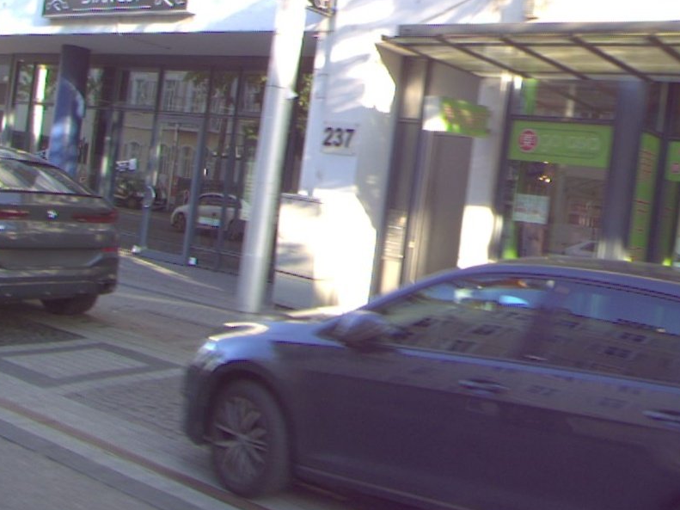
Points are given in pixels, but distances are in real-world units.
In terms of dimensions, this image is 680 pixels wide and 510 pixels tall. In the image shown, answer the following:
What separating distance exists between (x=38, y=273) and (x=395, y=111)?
4.97 meters

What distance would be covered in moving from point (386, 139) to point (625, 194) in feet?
12.5

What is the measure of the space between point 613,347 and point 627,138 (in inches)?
214

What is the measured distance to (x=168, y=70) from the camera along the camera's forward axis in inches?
643

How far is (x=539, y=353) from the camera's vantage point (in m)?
3.87

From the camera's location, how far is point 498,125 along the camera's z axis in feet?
31.5

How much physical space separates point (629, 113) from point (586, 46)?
1663 millimetres

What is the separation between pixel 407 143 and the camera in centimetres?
1175

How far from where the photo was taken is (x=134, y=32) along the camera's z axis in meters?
14.6

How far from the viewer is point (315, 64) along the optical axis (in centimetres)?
1375

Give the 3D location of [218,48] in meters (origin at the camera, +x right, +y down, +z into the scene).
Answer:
(-1.89, -3.25, 14.46)

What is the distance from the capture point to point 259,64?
1459 centimetres

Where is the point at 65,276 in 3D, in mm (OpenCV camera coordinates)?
(-2501, 187, 8717)

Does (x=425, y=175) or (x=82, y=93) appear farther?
(x=82, y=93)

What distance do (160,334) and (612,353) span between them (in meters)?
6.30

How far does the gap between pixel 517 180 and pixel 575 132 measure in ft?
3.21

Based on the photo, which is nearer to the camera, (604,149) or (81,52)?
(604,149)

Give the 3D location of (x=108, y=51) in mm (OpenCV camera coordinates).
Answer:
(-4182, -3674, 16993)

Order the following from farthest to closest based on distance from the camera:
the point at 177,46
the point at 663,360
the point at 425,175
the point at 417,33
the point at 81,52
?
the point at 81,52 > the point at 177,46 > the point at 425,175 > the point at 417,33 > the point at 663,360

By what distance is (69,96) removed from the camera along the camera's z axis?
17248 mm

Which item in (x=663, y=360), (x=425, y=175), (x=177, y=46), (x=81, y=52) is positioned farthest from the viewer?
(x=81, y=52)

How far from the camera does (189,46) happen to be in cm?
1476

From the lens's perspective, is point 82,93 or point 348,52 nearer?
point 348,52
